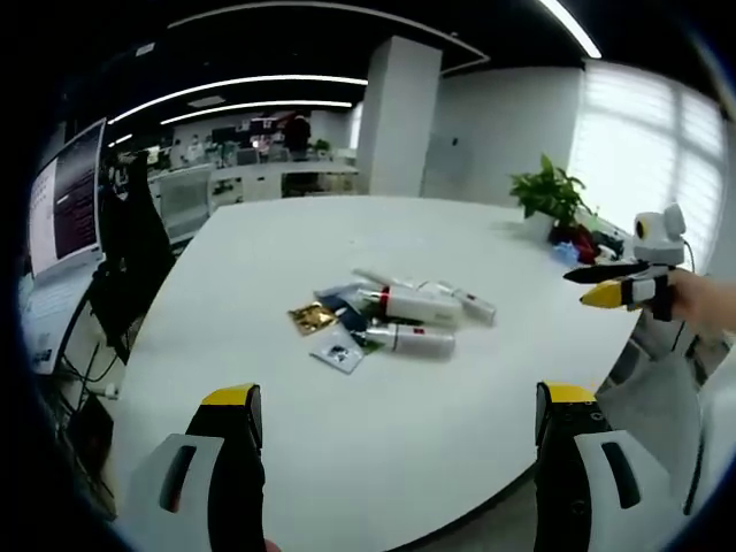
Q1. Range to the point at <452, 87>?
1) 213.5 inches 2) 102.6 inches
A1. 2) 102.6 inches

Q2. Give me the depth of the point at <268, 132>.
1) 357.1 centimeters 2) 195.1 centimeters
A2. 1) 357.1 centimeters

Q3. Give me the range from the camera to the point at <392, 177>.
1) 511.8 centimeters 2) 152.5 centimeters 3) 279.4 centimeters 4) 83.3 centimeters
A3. 3) 279.4 centimeters

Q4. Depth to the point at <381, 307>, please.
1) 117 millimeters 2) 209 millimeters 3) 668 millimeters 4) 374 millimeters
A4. 4) 374 millimeters

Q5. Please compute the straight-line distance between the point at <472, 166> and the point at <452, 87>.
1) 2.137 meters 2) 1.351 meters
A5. 2) 1.351 meters

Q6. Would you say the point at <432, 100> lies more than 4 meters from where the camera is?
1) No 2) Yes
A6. 1) No

